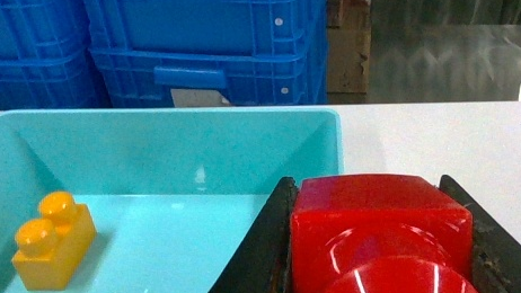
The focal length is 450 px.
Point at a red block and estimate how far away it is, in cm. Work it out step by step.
Position in the image: (381, 241)
Endpoints: (293, 268), (469, 268)
Apparent span = 469 - 293 = 176 px
True span: about 3.2 cm
Depth = focal length * true span / apparent span = 450 * 3.2 / 176 = 8.2 cm
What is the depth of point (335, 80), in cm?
112.7
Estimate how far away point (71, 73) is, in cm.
64.1
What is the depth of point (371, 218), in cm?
7.8
